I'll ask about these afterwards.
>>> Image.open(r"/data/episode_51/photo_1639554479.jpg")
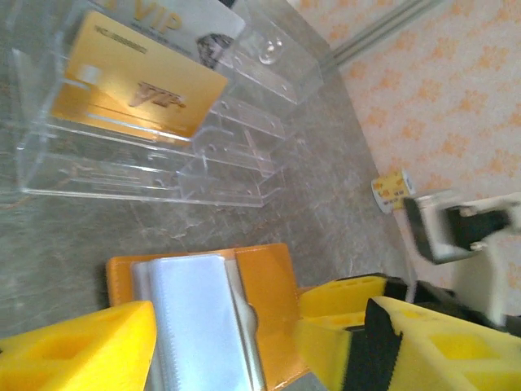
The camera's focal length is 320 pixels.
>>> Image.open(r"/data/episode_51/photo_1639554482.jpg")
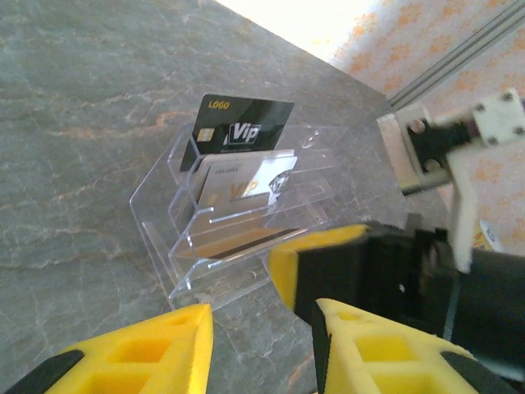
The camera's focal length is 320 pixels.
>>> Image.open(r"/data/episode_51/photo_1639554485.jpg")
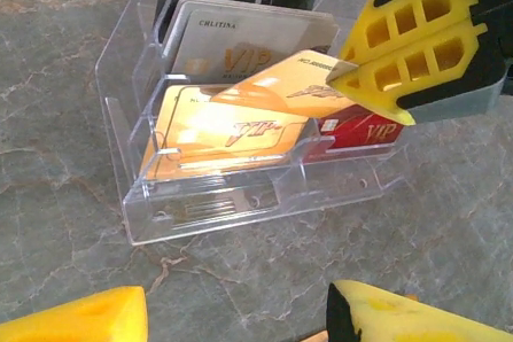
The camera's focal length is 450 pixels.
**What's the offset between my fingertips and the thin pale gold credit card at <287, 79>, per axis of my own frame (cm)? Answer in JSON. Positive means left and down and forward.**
{"left_cm": -2.2, "down_cm": -0.8, "forward_cm": 12.3}

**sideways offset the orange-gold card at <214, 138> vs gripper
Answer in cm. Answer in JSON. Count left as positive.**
{"left_cm": 1.1}

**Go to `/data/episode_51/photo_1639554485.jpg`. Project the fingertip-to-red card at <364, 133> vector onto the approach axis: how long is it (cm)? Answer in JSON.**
{"answer_cm": 19.1}

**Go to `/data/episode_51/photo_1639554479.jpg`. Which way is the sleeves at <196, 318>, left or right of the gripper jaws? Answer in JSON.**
{"answer": "left"}

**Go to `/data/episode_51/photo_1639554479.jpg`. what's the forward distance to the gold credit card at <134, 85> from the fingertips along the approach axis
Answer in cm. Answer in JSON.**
{"answer_cm": 10.5}

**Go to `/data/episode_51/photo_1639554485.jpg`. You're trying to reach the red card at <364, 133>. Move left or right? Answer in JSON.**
{"answer": "right"}

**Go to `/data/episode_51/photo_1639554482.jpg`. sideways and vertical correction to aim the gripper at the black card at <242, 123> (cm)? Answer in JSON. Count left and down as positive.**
{"left_cm": 1.4, "down_cm": -2.3}

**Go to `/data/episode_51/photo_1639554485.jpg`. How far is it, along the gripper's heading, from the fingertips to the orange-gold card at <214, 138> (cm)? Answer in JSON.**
{"answer_cm": 12.9}

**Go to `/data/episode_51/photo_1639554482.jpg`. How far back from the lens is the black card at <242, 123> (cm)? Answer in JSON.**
{"answer_cm": 21.5}

